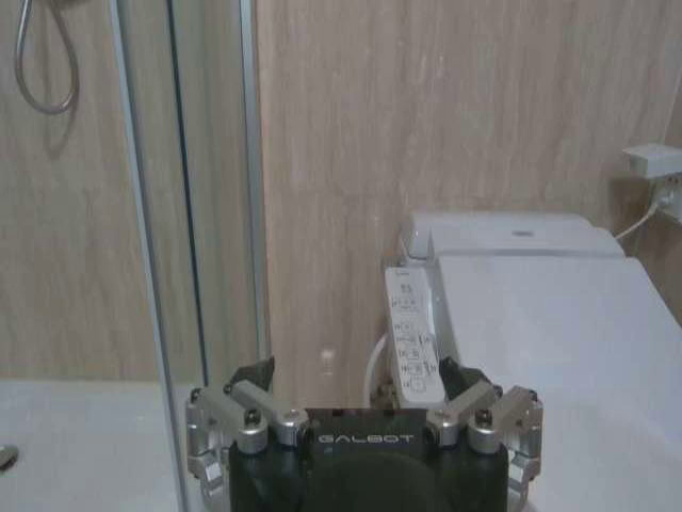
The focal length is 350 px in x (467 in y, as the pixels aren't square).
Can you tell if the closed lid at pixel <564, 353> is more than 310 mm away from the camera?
yes
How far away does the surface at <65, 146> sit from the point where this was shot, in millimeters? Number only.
842
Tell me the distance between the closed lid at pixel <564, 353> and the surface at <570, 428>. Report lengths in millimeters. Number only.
117
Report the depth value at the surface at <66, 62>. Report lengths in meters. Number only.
0.80
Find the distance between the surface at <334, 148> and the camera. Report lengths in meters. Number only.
0.85
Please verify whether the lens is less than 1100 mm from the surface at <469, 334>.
yes
